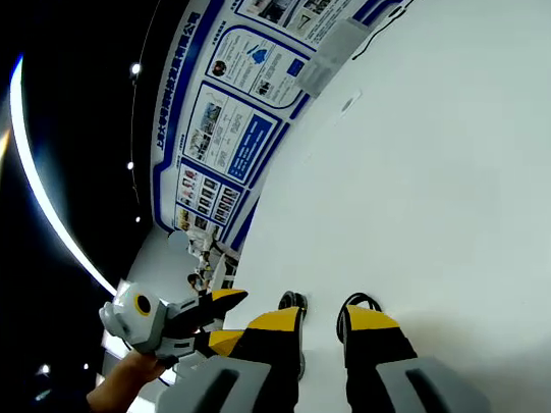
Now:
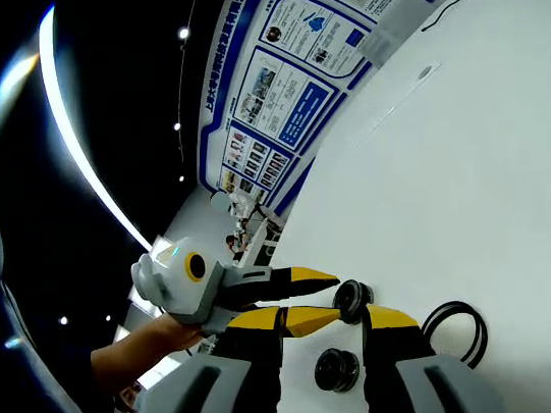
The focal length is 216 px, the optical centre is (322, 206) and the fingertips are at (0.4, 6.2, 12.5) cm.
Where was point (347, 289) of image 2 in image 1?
[286, 299]
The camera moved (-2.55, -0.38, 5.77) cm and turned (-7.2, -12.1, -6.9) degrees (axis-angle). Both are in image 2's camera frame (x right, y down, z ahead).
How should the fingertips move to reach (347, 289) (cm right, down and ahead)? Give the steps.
In image 1: (286, 299)
Lens distortion: too large to triangulate
Depth ≈ 19.4 cm
Right of the camera ≈ 2.4 cm
Down from the camera ≈ 7.8 cm
From the fingertips = (right, down, depth) - fingertips = (2.4, 7.8, 19.4) - (0.4, 6.2, 12.5) = (2.0, 1.6, 6.9) cm
Between the fingers? no
